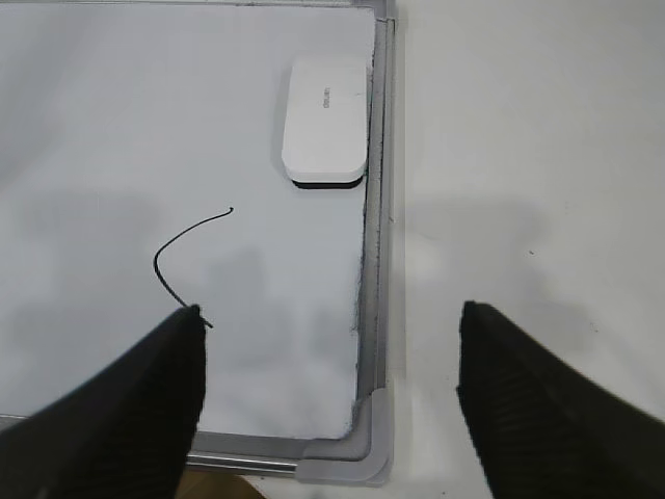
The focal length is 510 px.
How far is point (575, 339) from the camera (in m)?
0.303
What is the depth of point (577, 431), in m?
0.072
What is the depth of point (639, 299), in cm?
31.4
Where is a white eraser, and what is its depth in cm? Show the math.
Location: (324, 148)
Endpoints: (286, 120), (367, 120)
Size in pixels = 367 - 286 = 81 px
True size ≈ 5.9 cm
Distance = focal length × true size / size in pixels = 510 × 5.9 / 81 = 37.1 cm
